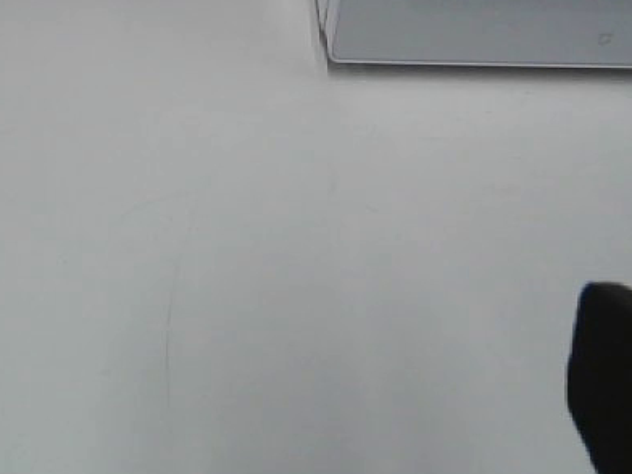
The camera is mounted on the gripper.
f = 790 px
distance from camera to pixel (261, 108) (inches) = 20
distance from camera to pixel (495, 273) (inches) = 17
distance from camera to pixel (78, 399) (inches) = 15
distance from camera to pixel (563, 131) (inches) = 20
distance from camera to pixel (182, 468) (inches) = 14
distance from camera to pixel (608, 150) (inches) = 20
